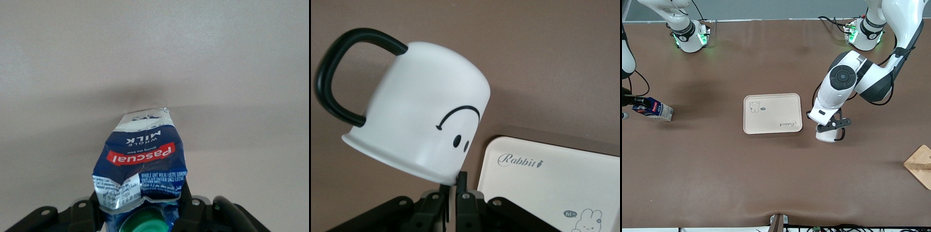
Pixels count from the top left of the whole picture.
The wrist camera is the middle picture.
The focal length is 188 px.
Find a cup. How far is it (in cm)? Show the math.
Pixel: (419, 118)
Edges: (318, 67), (475, 129)
Apparent span = sqrt((475 - 318)**2 + (129 - 67)**2) = 169 px
Real span ~ 9.8 cm
Depth = focal length * real span / apparent span = 188 * 9.8 / 169 = 10.9 cm
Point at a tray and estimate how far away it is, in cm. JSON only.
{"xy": [552, 183], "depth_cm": 36.9}
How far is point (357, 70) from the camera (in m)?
0.335
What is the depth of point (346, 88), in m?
0.341
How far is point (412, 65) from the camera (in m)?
0.117
